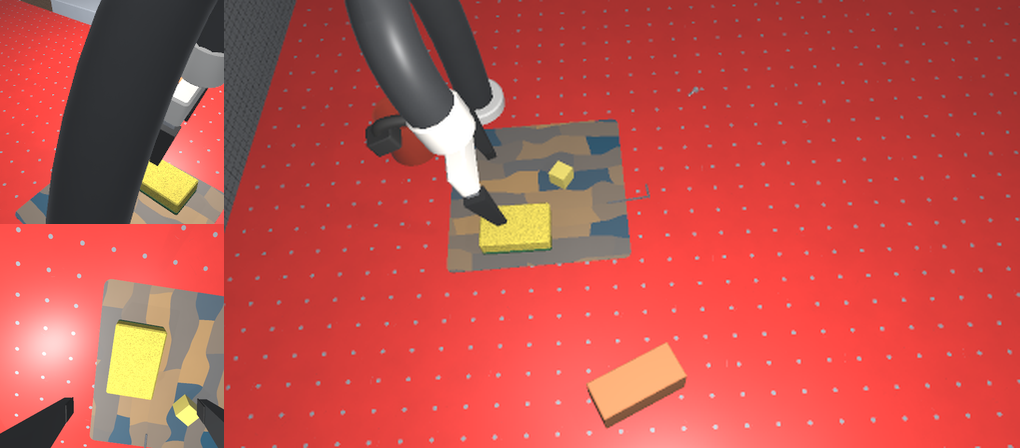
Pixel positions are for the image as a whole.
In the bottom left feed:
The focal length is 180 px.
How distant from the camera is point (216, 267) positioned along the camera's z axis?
214mm

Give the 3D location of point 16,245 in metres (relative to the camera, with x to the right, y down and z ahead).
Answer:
(-0.116, -0.113, 0.243)

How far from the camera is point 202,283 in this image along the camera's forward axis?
0.222m

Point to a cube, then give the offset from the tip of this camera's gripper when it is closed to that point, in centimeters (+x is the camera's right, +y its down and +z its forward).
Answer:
[185, 410], offset (8.7, 5.0, 10.1)

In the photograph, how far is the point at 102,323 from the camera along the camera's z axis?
256 mm

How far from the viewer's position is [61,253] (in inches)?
9.36

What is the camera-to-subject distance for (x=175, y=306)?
23.4 centimetres

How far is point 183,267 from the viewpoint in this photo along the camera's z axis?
220 mm

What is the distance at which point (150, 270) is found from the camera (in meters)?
0.227

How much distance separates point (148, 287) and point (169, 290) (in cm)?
2.8

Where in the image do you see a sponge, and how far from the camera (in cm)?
(136,359), 23.2 cm

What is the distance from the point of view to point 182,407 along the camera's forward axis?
0.250m

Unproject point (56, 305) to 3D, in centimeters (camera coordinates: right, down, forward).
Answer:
(-7.4, -4.2, 25.8)
